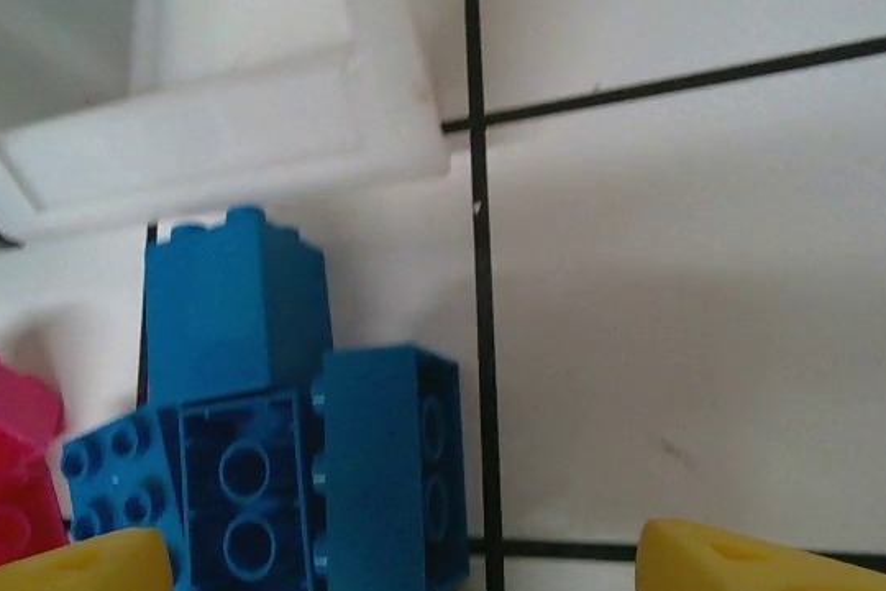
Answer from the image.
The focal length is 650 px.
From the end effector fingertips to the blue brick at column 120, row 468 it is 3.7 inches.
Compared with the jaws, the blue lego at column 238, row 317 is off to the left.
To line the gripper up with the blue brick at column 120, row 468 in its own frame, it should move 2.6 inches to the left and 1.2 inches down.
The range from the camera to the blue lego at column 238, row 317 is 5.4 inches.
